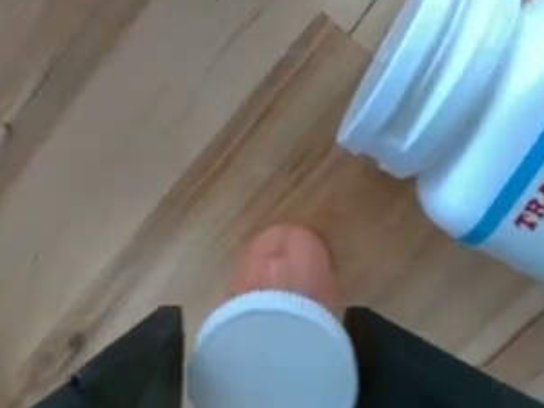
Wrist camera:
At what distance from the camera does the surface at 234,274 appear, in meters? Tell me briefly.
The surface at 234,274 lies at roughly 0.143 m from the camera.
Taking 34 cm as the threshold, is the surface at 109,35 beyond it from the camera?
no
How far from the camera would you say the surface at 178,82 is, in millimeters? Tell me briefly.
The z-distance from the camera to the surface at 178,82 is 141 mm.
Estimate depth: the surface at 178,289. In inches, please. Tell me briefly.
Relative to the camera, the surface at 178,289 sits at a depth of 6.0 in.
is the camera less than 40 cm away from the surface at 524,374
yes
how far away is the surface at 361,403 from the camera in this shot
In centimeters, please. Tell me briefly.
From where the picture was taken, the surface at 361,403 is about 9.3 cm away.
